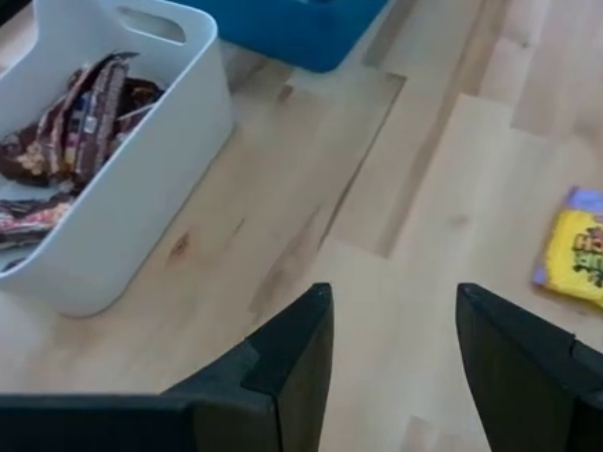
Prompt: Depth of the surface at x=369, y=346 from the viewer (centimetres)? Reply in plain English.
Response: In camera coordinates, the surface at x=369, y=346 has a depth of 25.4 cm.

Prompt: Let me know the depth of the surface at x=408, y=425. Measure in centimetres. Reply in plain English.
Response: From where the picture was taken, the surface at x=408, y=425 is about 23.2 cm away.

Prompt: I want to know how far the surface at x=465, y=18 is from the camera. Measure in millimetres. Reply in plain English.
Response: In camera coordinates, the surface at x=465, y=18 has a depth of 378 mm.

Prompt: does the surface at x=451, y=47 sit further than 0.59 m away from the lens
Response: No.

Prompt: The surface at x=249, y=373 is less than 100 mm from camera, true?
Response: Yes.

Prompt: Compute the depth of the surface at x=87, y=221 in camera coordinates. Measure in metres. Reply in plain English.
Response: From the viewpoint of this photo, the surface at x=87, y=221 is 0.236 m away.

